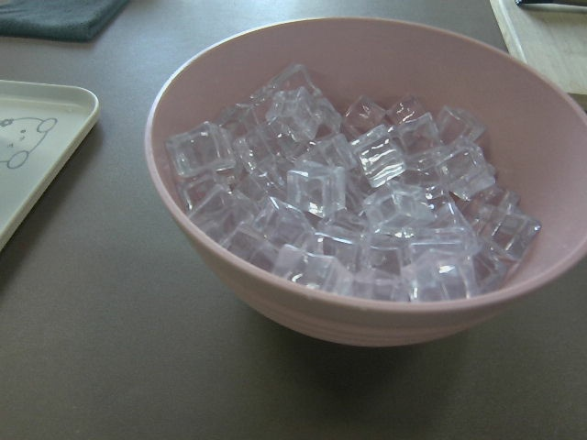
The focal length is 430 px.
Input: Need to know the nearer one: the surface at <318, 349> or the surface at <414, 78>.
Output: surface at <318, 349>
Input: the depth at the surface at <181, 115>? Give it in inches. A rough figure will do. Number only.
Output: 8
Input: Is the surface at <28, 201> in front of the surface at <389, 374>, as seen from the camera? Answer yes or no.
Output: No
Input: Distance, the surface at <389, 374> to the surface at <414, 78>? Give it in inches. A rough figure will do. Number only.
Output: 7
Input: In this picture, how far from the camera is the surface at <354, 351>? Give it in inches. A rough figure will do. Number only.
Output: 9
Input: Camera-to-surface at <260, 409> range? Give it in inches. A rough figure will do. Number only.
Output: 8
